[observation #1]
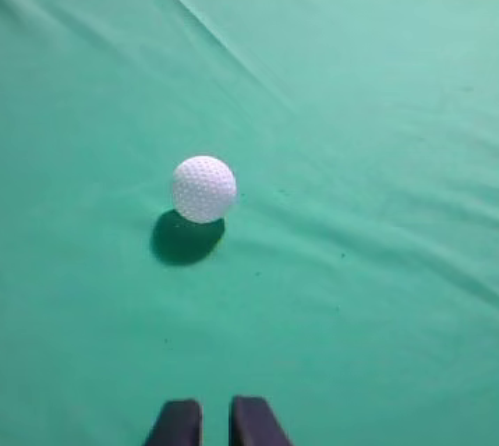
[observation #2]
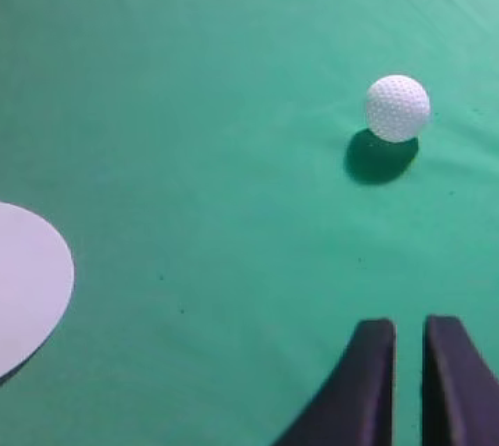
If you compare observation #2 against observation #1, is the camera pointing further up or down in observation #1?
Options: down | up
up

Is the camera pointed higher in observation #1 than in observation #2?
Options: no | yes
yes

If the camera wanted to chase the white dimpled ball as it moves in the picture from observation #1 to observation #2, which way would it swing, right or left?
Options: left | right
right

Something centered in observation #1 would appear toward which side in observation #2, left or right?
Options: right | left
right

